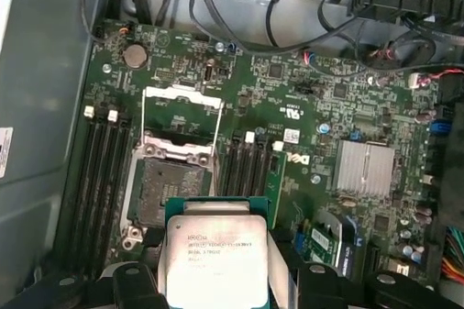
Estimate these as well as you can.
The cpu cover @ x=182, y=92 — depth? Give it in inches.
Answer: 12.5 in
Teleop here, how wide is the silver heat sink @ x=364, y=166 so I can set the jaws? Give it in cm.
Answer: 4.7 cm
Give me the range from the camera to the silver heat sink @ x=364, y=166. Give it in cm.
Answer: 30.3 cm
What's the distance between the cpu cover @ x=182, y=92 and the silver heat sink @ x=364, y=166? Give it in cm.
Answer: 16.6 cm
